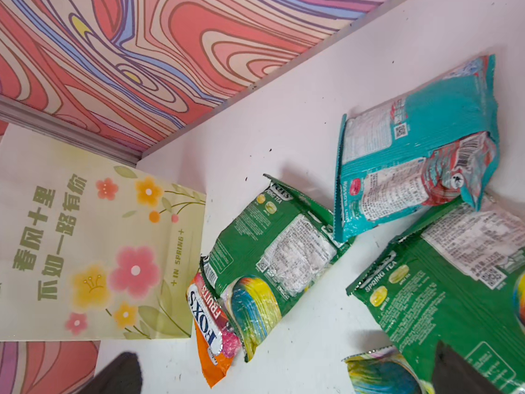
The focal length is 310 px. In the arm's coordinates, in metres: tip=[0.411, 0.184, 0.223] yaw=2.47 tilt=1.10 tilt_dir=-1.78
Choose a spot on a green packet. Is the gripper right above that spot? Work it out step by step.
Green packet: at (276, 248)
Going straight down, the gripper lands at: (460, 357)
Offset right in the picture ~ -0.147 m
Offset up in the picture ~ 0.099 m
Picture right, in the arm's axes = (cos(yaw), sin(yaw)) = (cos(2.47), sin(2.47)) = (-0.783, 0.622)
Picture up, in the arm's axes = (-sin(yaw), cos(yaw)) = (-0.622, -0.783)
Move = offset right * picture right + offset up * picture up = -0.147 * (-0.783, 0.622) + 0.099 * (-0.622, -0.783) = (0.054, -0.169) m
Target = tip + move = (0.411, 0.184) + (0.054, -0.169) = (0.465, 0.015) m
Distance to move = sqrt(0.054**2 + (-0.169)**2) = 0.177 m
Lined up (within 0.02 m)? 0.177 >= 0.02, so no
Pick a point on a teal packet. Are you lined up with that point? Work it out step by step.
Teal packet: at (418, 147)
Going straight down, the gripper lands at: (460, 357)
Offset right in the picture ~ 0.013 m, after correcting for the viewing angle (in raw pixels, the point is left of the landing spot)
Offset up in the picture ~ 0.152 m
Picture right, in the arm's axes = (cos(yaw), sin(yaw)) = (cos(2.47), sin(2.47)) = (-0.783, 0.622)
Picture up, in the arm's axes = (-sin(yaw), cos(yaw)) = (-0.622, -0.783)
Move = offset right * picture right + offset up * picture up = 0.013 * (-0.783, 0.622) + 0.152 * (-0.622, -0.783) = (-0.105, -0.111) m
Target = tip + move = (0.411, 0.184) + (-0.105, -0.111) = (0.306, 0.073) m
Distance to move = sqrt((-0.105)**2 + (-0.111)**2) = 0.153 m
Lined up (within 0.02 m)? 0.153 >= 0.02, so no
